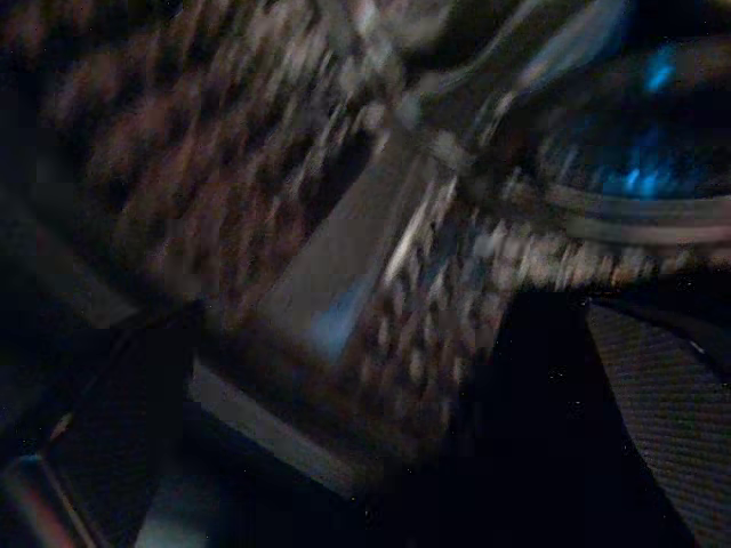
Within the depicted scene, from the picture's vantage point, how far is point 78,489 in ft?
0.201

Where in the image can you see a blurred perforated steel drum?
(217, 159)

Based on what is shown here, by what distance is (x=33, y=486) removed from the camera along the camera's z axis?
0.185 ft
